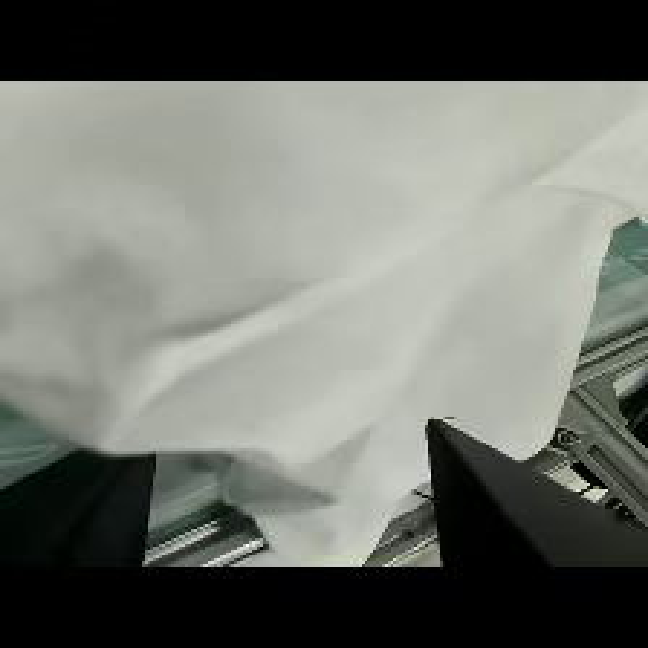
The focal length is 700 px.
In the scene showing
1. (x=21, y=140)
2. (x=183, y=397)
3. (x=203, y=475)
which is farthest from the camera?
(x=203, y=475)

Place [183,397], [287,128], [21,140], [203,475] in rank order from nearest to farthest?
1. [21,140]
2. [287,128]
3. [183,397]
4. [203,475]

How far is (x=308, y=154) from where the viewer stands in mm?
152

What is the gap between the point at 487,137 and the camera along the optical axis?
0.626ft

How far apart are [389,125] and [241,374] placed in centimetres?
7.7

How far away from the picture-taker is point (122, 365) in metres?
0.163

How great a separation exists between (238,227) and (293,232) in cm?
1.7

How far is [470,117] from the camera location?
0.180 meters

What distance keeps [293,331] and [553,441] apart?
0.213 meters

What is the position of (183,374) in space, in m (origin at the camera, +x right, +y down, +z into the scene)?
(-0.030, 0.010, 0.177)

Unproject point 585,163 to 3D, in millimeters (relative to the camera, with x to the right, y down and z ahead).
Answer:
(97, -59, 237)

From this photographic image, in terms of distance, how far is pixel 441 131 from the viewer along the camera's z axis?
0.176m

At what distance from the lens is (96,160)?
122mm

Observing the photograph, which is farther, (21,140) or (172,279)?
(172,279)

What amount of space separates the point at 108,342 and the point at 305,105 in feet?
0.221

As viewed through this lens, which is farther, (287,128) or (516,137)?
(516,137)

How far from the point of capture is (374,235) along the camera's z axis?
19.0 centimetres

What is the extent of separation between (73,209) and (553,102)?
14.3cm

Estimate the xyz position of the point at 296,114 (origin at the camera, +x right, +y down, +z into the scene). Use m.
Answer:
(-0.001, -0.045, 0.142)

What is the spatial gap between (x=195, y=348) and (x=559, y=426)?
24.2 centimetres

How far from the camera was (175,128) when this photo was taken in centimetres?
12.7

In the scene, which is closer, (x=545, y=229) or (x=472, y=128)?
(x=472, y=128)

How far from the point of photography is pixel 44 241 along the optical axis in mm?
128
